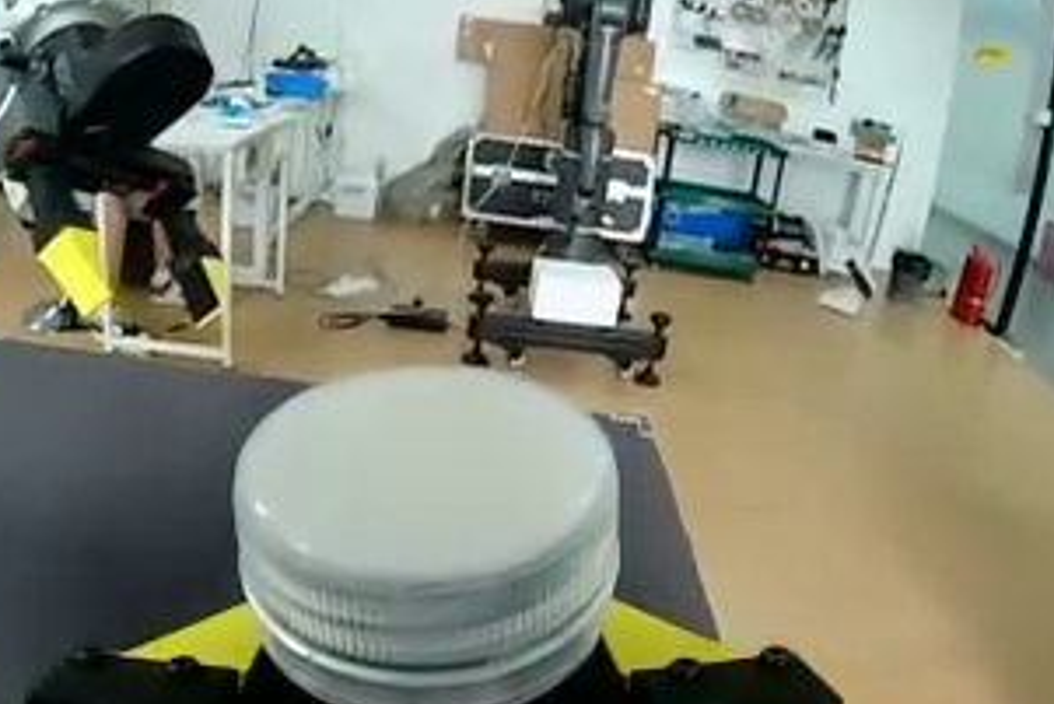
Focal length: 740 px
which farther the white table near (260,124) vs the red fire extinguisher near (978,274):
red fire extinguisher
